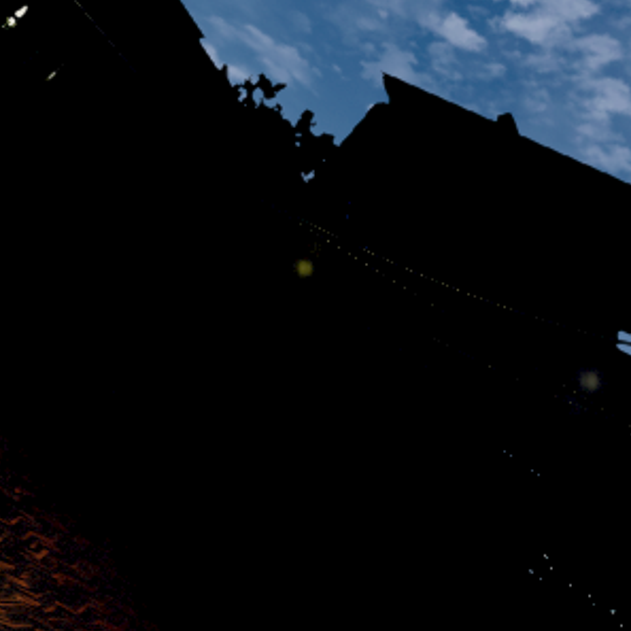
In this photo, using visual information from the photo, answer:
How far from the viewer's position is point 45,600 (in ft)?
25.0

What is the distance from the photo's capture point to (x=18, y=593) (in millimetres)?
7393

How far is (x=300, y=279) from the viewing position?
81.9 ft

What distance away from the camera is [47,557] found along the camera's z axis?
8546mm
